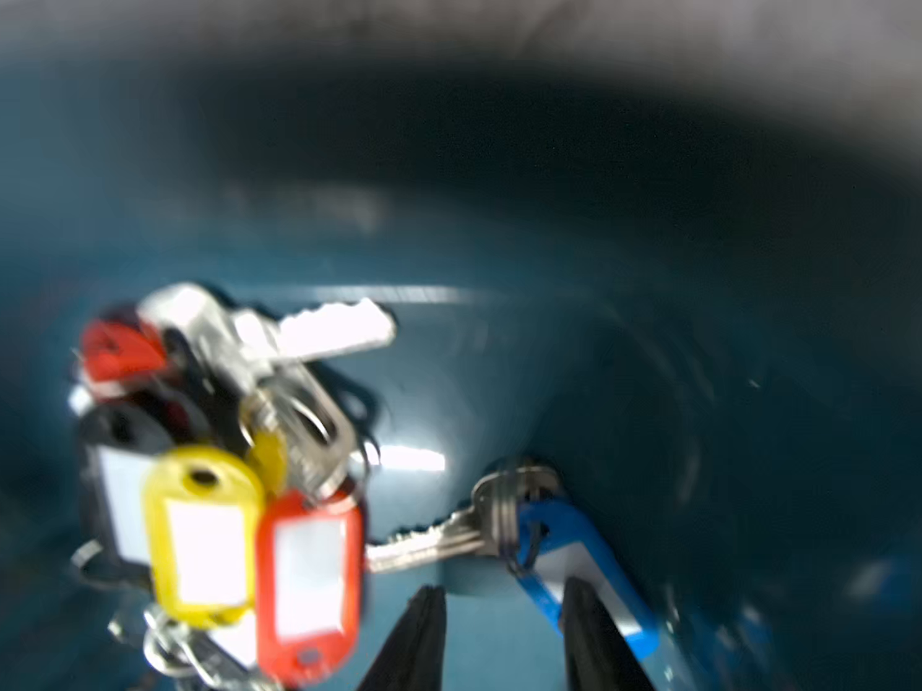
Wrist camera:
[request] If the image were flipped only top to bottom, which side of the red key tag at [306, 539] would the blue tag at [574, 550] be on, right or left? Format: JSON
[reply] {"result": "right"}
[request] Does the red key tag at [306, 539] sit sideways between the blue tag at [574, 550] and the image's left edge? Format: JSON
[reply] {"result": "yes"}
